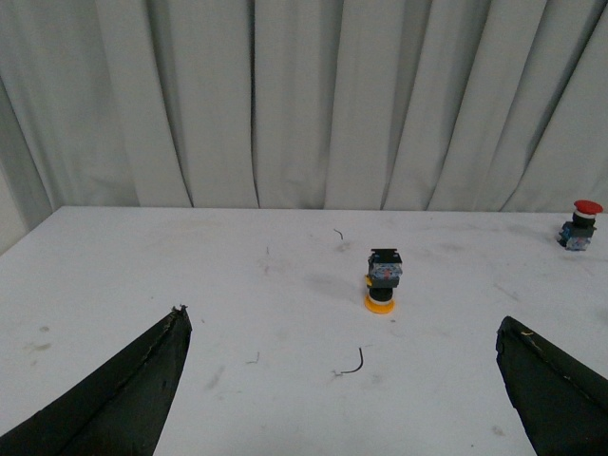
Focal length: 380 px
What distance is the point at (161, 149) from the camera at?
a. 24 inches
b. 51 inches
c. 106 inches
a.
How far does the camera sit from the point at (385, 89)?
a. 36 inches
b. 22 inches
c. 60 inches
b.
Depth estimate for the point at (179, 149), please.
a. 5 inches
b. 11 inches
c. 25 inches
c.
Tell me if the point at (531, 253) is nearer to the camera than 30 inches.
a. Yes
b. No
a.
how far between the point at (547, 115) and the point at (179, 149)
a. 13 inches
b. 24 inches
b.
